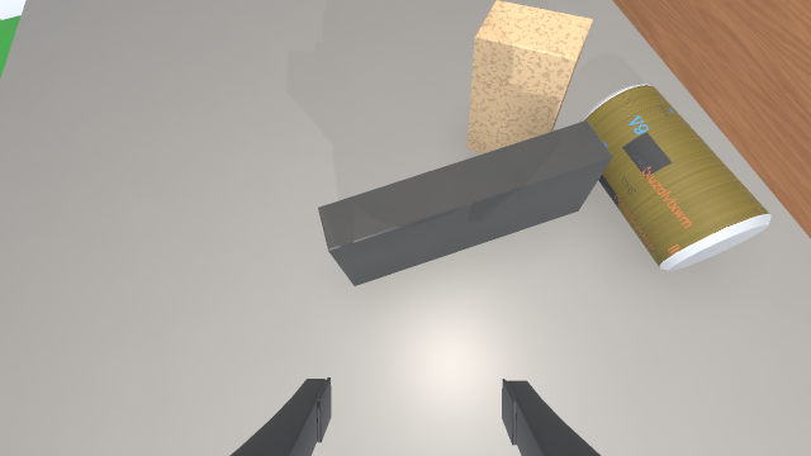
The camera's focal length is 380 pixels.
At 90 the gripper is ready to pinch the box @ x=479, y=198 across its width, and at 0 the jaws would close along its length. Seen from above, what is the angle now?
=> 18°
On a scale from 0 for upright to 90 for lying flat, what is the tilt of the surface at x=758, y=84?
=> 0°
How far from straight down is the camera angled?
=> 27°
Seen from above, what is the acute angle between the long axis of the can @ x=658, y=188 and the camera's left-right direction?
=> 71°
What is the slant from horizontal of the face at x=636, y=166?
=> 50°
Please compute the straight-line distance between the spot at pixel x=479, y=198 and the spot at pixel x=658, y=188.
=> 0.116 m
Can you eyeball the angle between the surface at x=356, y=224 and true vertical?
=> 90°
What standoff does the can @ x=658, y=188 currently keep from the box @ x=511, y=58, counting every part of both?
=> 0.016 m
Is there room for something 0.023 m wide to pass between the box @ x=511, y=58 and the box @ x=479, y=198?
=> nope
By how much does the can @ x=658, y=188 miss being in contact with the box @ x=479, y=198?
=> 0.013 m
